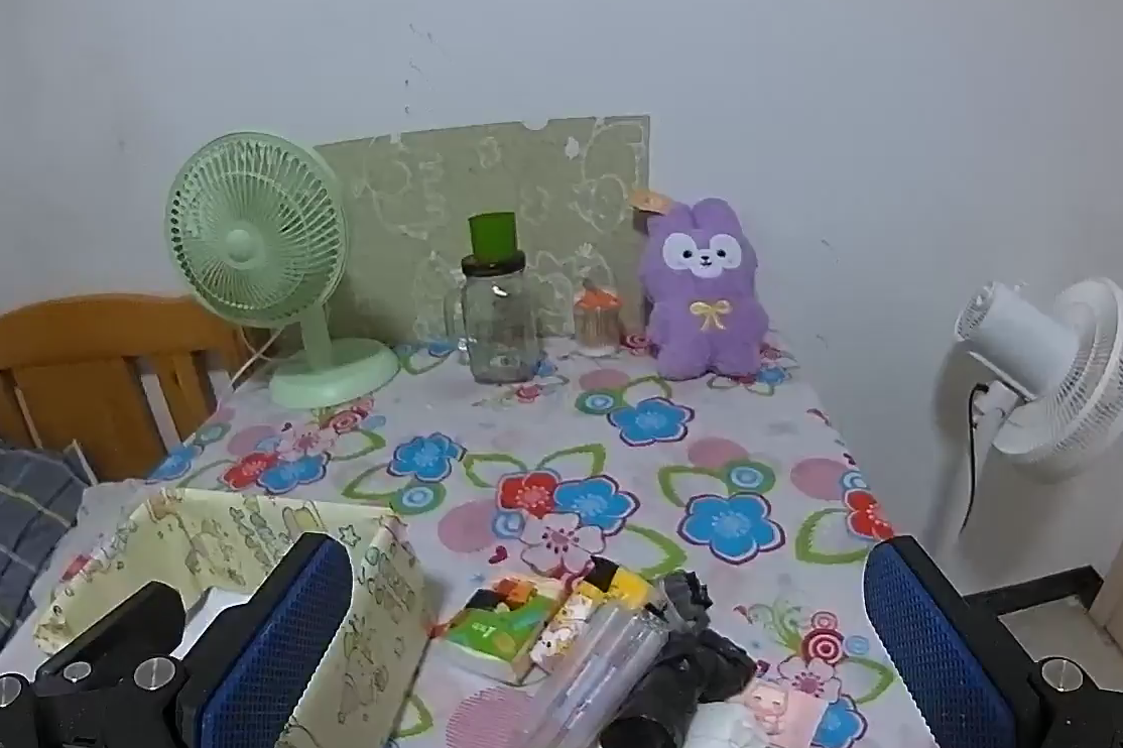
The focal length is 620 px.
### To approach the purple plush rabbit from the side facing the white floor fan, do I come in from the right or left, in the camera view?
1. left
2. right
2. right

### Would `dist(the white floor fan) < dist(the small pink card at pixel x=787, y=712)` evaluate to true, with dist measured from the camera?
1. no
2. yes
1. no

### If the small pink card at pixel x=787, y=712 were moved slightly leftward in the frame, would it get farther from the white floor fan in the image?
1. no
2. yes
2. yes

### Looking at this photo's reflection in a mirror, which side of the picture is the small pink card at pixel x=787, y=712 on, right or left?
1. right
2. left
2. left

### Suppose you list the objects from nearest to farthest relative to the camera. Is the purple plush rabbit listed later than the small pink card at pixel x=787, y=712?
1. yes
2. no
1. yes

